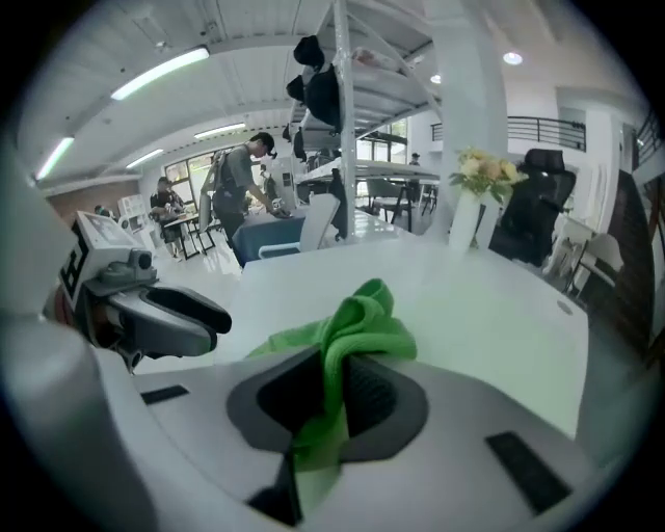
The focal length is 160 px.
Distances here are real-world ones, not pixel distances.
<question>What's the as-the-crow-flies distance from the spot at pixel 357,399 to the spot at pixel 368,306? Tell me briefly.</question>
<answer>About 5.0 cm apart.</answer>
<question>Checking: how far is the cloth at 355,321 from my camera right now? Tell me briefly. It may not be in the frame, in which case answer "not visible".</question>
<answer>Somewhere near 8.5 cm.</answer>
